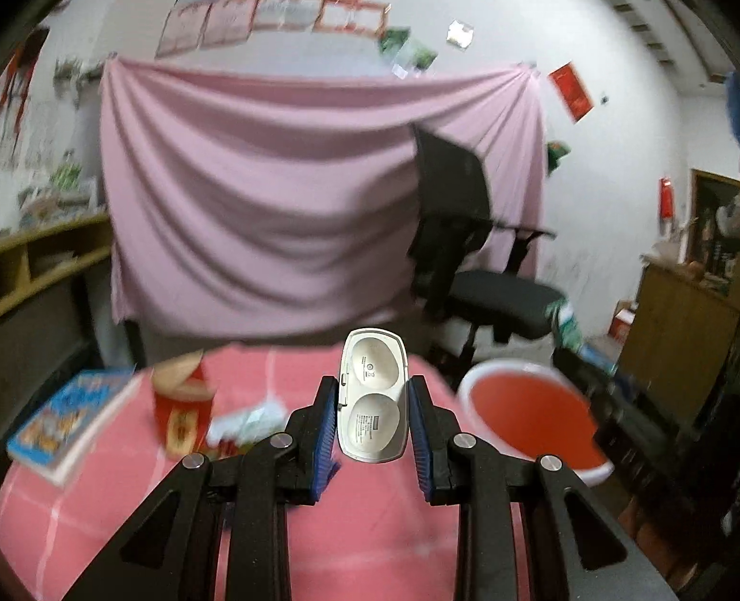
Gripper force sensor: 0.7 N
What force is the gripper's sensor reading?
0.7 N
Can you tell how far the point at <373, 398> is from the camera?
11.6 cm
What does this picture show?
A black two-fingered gripper holds a small white case with two round hollows above a cluttered table, with an office chair and a hanging cloth behind it.
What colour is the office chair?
The office chair is black.
